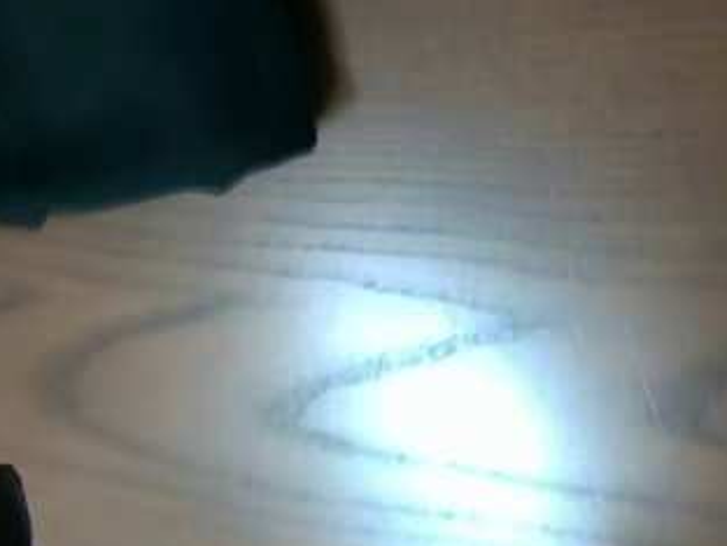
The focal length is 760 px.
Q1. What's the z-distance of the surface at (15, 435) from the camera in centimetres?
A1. about 31.9 centimetres

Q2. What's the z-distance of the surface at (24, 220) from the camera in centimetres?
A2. about 27.1 centimetres

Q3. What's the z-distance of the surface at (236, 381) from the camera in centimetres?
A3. about 28.4 centimetres

